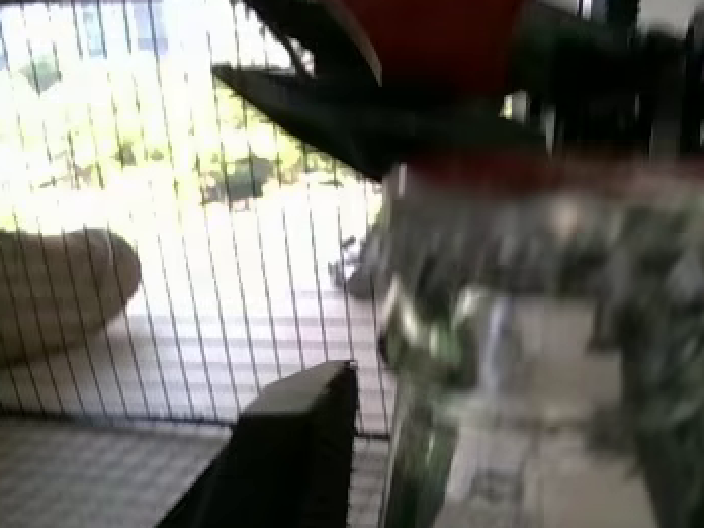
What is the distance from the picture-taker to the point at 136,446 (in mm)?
394

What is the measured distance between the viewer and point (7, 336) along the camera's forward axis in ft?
1.601

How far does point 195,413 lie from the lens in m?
0.419

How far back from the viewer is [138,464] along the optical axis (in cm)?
37.8
